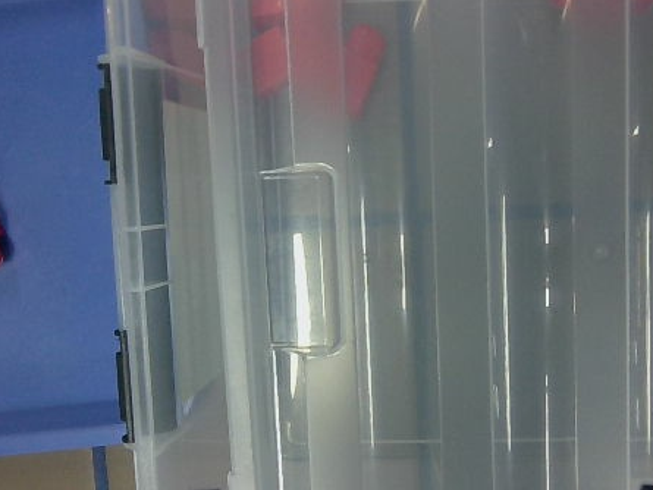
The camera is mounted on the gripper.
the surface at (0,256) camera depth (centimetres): 48.5
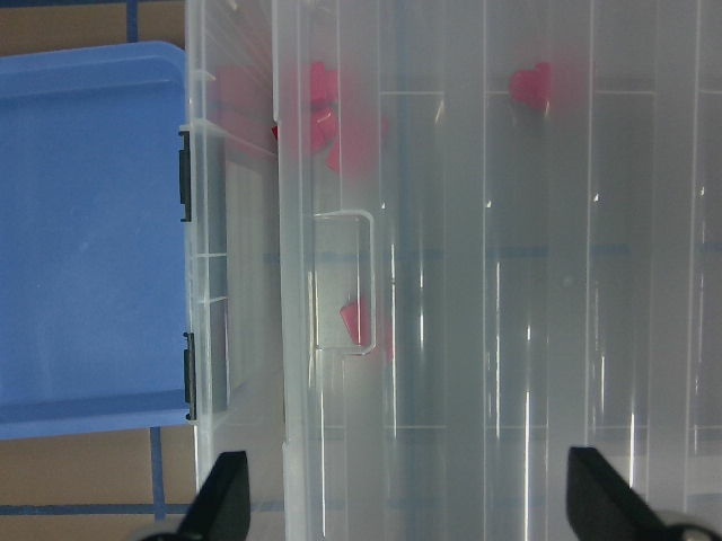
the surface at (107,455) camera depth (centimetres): 49.2
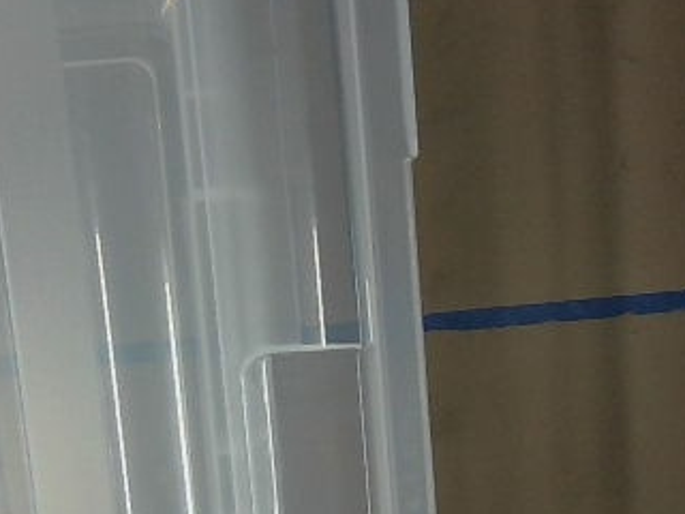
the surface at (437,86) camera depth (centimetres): 47.2
